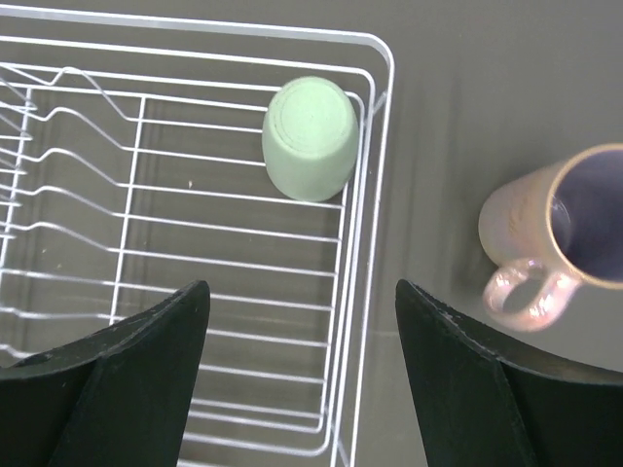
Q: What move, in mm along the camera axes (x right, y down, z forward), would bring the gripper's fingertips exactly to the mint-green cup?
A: (3, -83, 80)
